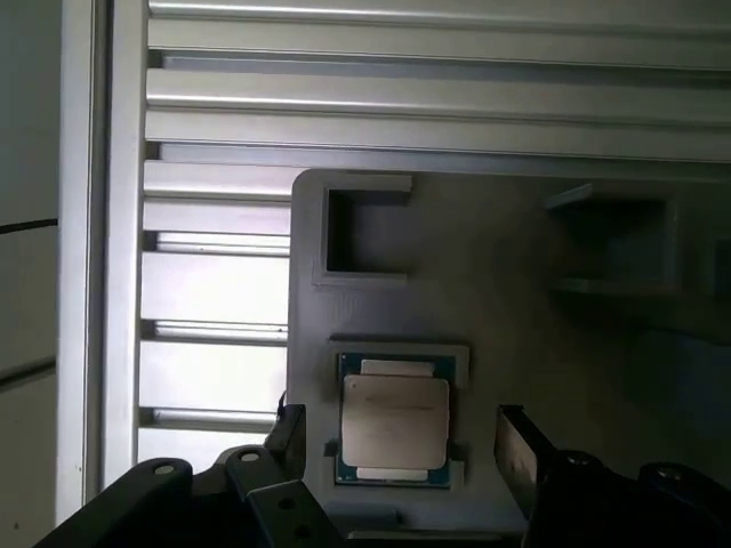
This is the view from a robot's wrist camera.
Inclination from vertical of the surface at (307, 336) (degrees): 87°
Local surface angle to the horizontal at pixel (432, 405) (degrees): 1°
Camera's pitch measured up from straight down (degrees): 2°
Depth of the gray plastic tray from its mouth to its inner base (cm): 3.6 centimeters
